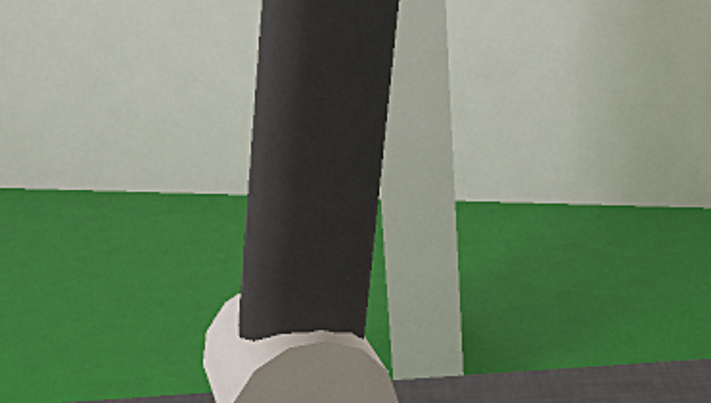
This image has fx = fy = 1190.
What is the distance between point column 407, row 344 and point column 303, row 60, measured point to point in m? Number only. 1.78
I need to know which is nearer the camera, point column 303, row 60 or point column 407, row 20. point column 303, row 60
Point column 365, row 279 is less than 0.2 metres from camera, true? No
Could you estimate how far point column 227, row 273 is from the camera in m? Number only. 2.89
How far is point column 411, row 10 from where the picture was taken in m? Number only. 1.97
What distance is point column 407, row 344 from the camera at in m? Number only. 2.15
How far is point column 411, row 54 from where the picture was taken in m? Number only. 1.99
